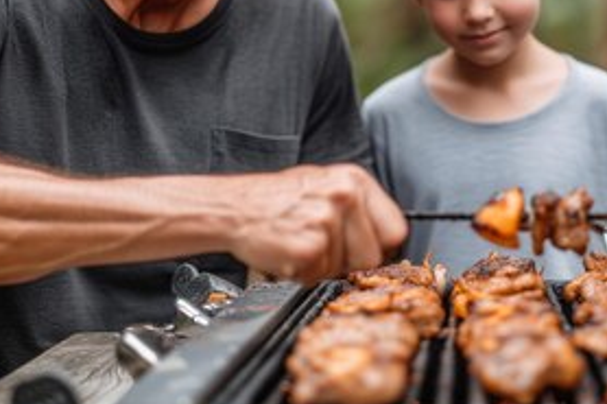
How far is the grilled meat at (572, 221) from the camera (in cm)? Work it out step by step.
Edge pixels: (582, 187), (577, 255)
True size ≈ 15.0 cm
Apparent size = sqrt((582 - 577)^2 + (255 - 187)^2) = 68 px
Focal length ≈ 1110 px
Distance from the camera = focal length * true size / apparent size = 1110 * 15.0 / 68 = 244.9 cm
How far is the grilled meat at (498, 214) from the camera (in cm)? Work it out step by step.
Edge pixels: (513, 187), (513, 249)
True size ≈ 13.7 cm
Apparent size = 249 - 187 = 62 px
Distance from the camera = focal length * true size / apparent size = 1110 * 13.7 / 62 = 245.3 cm
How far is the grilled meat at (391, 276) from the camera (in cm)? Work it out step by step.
Edge pixels: (348, 277), (447, 282)
True size ≈ 23.7 cm
Apparent size = sqrt((447 - 348)^2 + (282 - 277)^2) = 99 px
Distance from the camera = focal length * true size / apparent size = 1110 * 23.7 / 99 = 265.7 cm
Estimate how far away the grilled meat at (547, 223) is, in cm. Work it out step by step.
Edge pixels: (547, 192), (539, 255)
True size ≈ 14.4 cm
Apparent size = sqrt((547 - 539)^2 + (255 - 192)^2) = 64 px
Distance from the camera = focal length * true size / apparent size = 1110 * 14.4 / 64 = 249.8 cm
